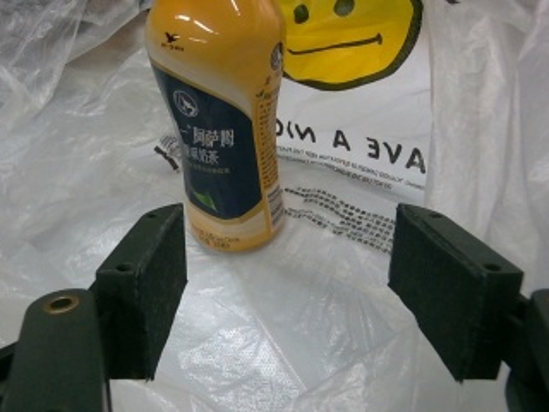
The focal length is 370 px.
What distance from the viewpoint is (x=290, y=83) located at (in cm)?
25.2

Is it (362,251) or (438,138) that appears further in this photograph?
(362,251)

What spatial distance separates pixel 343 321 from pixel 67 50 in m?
0.207

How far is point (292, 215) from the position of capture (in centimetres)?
24.5

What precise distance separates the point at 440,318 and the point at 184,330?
0.140 metres

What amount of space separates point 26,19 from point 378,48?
194 millimetres

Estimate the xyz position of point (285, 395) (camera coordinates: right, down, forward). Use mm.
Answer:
(5, 86, 169)

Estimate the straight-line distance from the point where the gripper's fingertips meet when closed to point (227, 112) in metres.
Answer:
0.070

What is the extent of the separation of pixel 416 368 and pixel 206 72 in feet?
0.519

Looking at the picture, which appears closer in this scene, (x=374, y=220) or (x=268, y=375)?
(x=268, y=375)

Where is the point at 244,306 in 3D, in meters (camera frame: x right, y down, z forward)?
(-0.016, 0.054, 0.198)

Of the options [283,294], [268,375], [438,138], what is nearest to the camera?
[438,138]

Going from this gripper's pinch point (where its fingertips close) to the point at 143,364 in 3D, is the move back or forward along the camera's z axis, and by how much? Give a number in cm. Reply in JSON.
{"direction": "back", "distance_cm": 4.3}

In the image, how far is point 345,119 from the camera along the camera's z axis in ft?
0.803

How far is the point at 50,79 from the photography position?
196 millimetres

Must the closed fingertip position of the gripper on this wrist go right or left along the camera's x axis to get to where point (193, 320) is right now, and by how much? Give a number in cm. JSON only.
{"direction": "left", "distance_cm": 4.7}

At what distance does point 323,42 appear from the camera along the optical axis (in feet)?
0.759

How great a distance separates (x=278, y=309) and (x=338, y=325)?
0.032 m

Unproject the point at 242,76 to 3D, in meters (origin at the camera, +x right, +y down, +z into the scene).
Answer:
(-0.013, -0.052, 0.149)

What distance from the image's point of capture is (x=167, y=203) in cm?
25.1

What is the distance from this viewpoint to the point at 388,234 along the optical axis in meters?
0.228

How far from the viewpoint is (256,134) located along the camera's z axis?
175mm

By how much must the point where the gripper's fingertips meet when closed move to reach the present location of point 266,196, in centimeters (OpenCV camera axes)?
(-0.8, -1.2, 9.5)

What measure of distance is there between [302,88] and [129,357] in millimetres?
216

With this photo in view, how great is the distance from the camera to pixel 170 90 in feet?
0.512

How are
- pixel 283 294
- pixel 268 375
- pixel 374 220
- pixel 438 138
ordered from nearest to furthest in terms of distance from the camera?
1. pixel 438 138
2. pixel 268 375
3. pixel 283 294
4. pixel 374 220
